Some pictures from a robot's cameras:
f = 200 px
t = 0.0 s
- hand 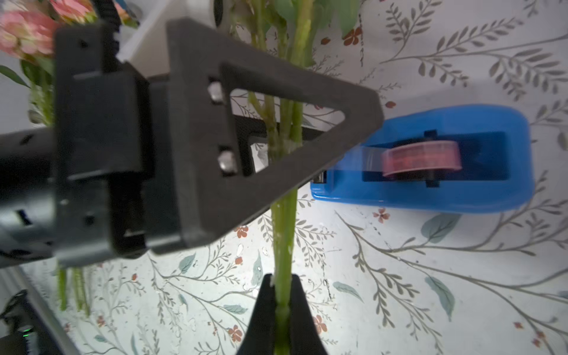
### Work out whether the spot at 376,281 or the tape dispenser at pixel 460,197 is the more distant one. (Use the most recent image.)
The spot at 376,281

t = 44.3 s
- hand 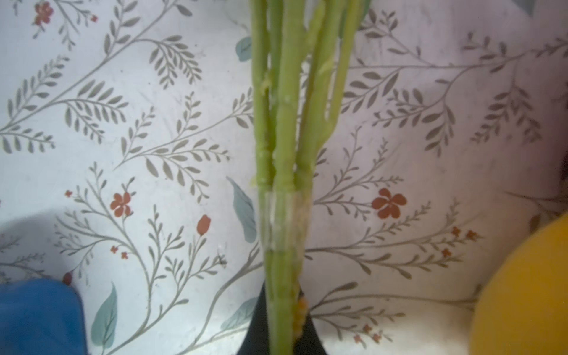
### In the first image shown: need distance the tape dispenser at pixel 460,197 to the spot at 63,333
54.8 cm

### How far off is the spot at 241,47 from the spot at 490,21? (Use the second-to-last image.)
18.8 cm

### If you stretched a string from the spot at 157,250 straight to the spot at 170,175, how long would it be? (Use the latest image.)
3.8 cm

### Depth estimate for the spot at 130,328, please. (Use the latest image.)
10.7 cm

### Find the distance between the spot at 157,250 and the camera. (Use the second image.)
10.6 cm

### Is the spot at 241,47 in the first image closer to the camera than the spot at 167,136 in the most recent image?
Yep

